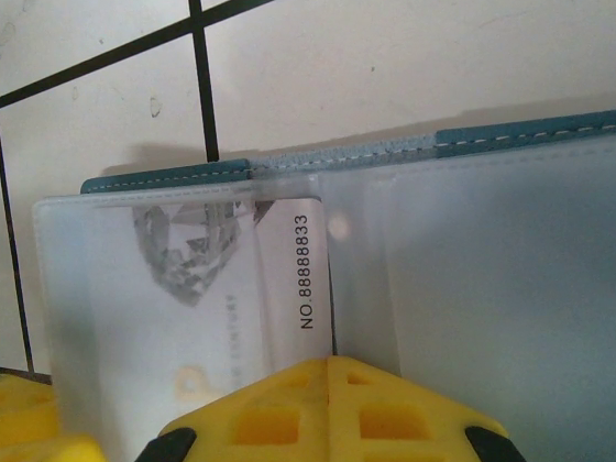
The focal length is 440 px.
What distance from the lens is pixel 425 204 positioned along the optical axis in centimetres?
8.0

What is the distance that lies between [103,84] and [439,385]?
11.9cm

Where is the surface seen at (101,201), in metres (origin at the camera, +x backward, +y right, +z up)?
(-0.103, -0.048, 0.007)

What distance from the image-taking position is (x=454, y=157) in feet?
0.255

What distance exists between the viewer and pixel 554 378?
73 mm

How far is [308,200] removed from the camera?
0.286ft

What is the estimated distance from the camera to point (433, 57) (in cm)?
8.0

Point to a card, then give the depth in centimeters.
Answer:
(279, 274), 9.0 centimeters

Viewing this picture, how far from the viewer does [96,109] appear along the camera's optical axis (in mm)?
129

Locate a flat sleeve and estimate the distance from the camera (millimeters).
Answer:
(494,286), 76 millimeters

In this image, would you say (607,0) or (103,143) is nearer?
(607,0)

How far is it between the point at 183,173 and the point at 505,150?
0.076 metres

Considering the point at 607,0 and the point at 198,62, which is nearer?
the point at 607,0

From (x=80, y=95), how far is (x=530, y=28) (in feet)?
0.402

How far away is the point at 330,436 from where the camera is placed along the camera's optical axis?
6.2cm

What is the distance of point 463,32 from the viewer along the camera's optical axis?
0.252ft

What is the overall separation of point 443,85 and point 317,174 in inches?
1.19

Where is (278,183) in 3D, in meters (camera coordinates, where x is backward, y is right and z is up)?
(-0.092, -0.006, 0.010)

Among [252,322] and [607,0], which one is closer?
[607,0]
